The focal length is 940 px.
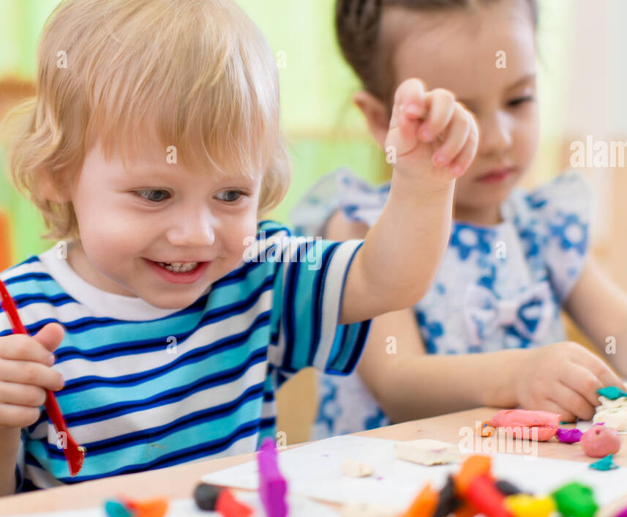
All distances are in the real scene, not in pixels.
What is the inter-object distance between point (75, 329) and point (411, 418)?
0.35 metres

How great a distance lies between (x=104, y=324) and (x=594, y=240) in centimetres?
255

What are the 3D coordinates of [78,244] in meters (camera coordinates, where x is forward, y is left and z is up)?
(0.88, 0.22, 0.01)

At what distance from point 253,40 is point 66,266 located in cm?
26

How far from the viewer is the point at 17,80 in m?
2.18

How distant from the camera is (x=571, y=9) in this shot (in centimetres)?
309

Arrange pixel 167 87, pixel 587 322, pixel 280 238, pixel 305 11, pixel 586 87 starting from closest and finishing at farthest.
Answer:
pixel 167 87 → pixel 280 238 → pixel 587 322 → pixel 305 11 → pixel 586 87

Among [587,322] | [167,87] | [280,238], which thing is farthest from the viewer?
[587,322]

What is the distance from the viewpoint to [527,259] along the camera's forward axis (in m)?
1.19

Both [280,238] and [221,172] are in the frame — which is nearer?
[221,172]

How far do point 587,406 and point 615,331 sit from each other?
1.21 feet

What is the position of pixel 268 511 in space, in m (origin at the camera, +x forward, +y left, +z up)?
(0.48, 0.02, -0.13)

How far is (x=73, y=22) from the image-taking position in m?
0.79

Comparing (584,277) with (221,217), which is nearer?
(221,217)

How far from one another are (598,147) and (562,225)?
2.11 m

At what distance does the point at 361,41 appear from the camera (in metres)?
1.18

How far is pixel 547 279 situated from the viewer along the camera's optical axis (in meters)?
1.19

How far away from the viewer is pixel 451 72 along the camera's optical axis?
106 cm

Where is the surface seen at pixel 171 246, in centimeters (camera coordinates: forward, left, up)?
(75, 11, 1)

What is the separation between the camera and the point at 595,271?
1.20 meters

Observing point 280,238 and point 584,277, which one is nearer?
point 280,238

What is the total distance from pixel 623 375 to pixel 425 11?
465mm

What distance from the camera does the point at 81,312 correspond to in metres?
0.82
